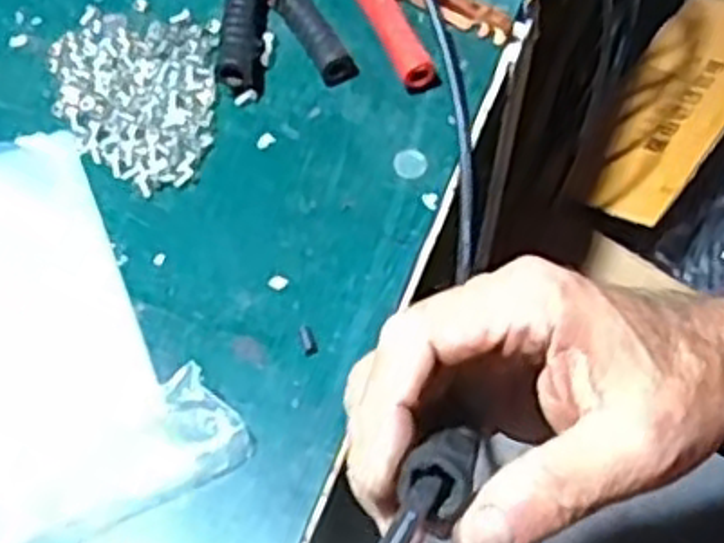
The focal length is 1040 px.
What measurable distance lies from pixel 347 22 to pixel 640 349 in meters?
0.45

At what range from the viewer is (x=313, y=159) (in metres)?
0.65

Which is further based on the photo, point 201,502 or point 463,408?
point 201,502

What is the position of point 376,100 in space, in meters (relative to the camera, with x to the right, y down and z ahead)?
(0.010, -0.111, 0.677)

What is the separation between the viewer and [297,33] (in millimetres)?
686

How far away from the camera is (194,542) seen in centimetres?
53.5

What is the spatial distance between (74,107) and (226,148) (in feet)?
0.32

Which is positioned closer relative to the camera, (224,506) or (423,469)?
(423,469)

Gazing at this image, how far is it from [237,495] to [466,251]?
0.20 meters

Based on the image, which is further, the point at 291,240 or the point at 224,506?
the point at 291,240

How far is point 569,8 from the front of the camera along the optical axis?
98.5 cm

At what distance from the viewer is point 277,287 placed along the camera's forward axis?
60.6 cm

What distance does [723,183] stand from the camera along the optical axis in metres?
1.30

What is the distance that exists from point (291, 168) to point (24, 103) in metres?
0.17

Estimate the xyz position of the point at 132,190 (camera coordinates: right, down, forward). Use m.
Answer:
(-0.137, -0.049, 0.633)

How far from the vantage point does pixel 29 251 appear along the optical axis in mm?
612

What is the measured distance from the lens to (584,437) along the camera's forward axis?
31.1 cm

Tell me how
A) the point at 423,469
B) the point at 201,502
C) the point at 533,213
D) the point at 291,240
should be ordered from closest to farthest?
the point at 423,469, the point at 201,502, the point at 291,240, the point at 533,213

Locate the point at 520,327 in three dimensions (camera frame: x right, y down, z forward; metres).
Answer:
(0.048, 0.017, 0.314)

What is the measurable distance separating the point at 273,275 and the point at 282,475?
122 mm

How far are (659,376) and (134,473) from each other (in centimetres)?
31.3

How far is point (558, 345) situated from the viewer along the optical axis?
0.32 metres

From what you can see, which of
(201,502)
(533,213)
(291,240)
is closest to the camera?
(201,502)
